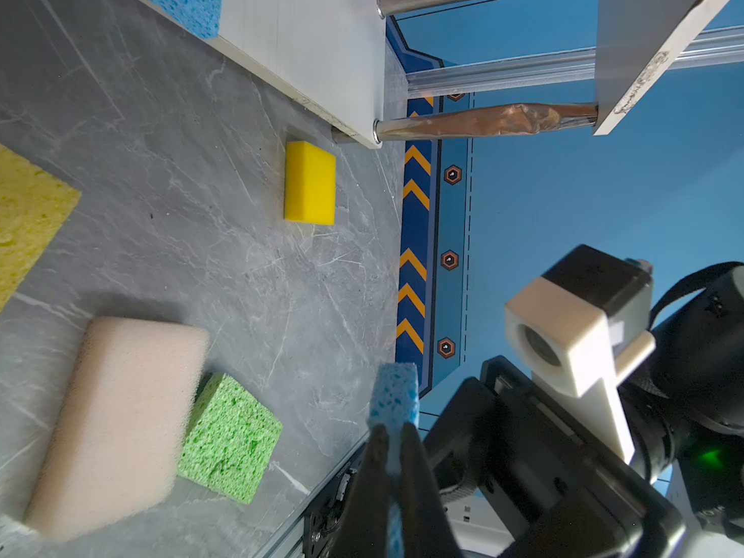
Viewing this photo upside down, on which side of the smooth pale sponge located at (x=108, y=474) does the green sponge located at (x=232, y=428) appear: left or right?
=> left
Which half of the photo would you search to find the smooth pale sponge located at (x=108, y=474), left or right?
=> left
Splitting the photo down the middle, which half would be wrong to throw away if the green sponge located at (x=232, y=428) is needed, left or right?
=> left
